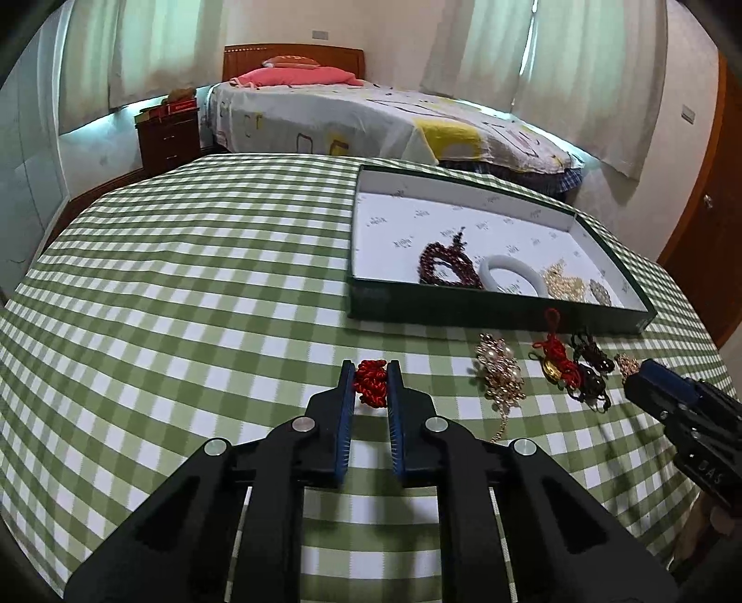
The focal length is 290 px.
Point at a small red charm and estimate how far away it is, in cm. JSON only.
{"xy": [369, 381], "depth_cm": 11.4}
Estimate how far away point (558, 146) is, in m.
1.25
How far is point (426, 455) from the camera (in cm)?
6.6
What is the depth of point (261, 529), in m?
0.04
